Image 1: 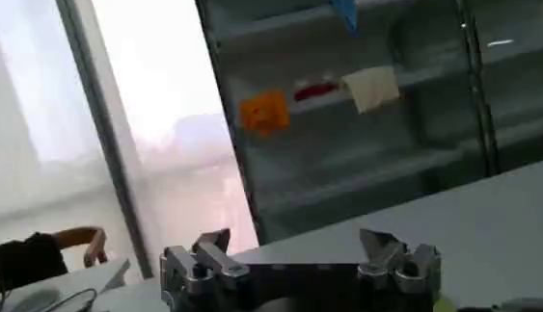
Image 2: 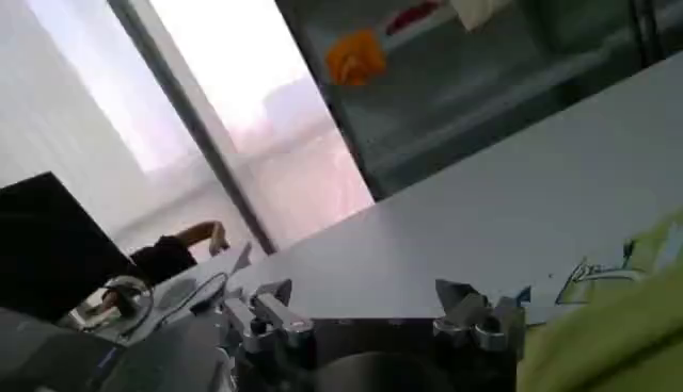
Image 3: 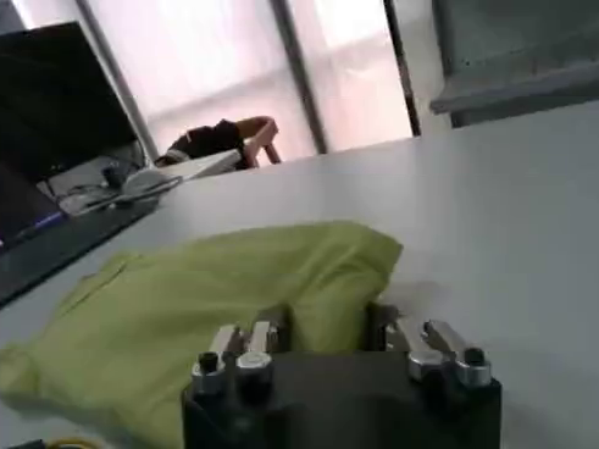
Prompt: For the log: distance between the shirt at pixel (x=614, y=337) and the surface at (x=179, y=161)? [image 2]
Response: 1.98 m

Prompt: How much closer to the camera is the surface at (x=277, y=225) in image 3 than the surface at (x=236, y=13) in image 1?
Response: 1.16 m

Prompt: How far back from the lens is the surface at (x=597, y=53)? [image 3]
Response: 0.90 m

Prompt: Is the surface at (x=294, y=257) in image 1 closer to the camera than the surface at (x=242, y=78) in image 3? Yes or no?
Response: yes

